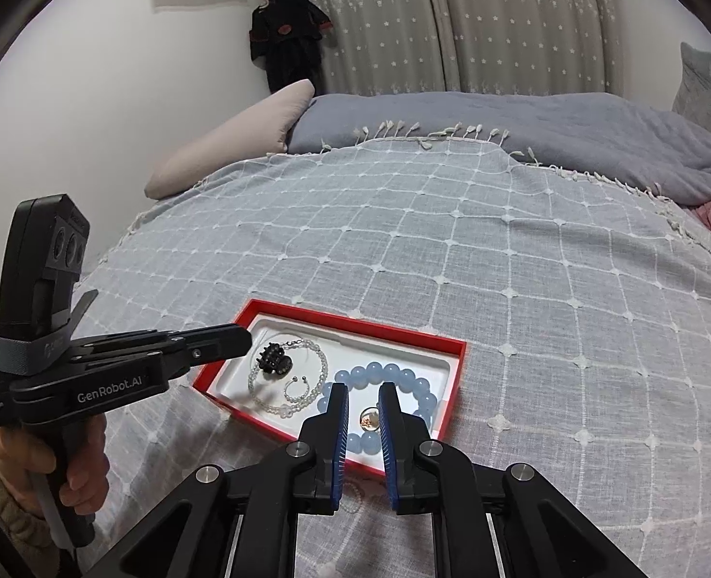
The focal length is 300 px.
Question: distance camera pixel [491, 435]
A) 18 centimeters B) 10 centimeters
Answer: A

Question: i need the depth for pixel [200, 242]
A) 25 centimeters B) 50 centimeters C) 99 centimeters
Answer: B

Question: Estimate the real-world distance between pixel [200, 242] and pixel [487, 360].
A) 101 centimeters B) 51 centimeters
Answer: B

